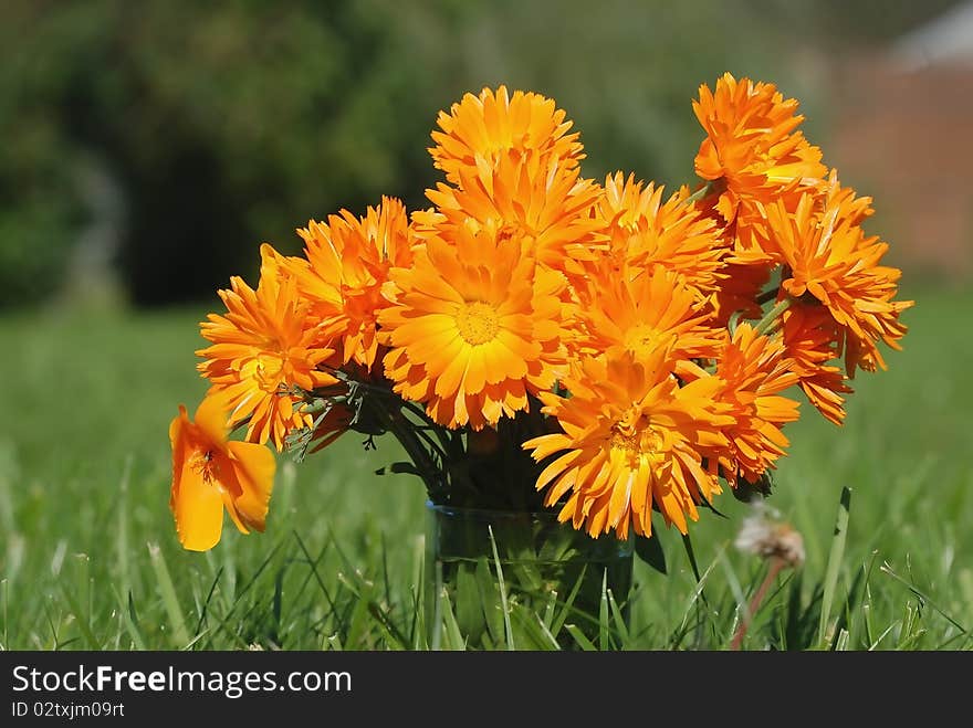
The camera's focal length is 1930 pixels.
Which one is more distant from the lens: the grass blade at (834, 563) or the bouquet of orange flowers?
That's the grass blade.

I need to know: is the glass vase over 30cm from the camera?
yes

depth of the green flower stem at (414, 449)
(in centimeters) No need to be exact.
Somewhere near 65cm.

Find the depth of pixel (461, 486). (in centimeters) No need to be exact.
Depth: 65cm.

Depth to pixel (457, 297), please. (in centimeters) No need to be exact.
59cm from the camera.

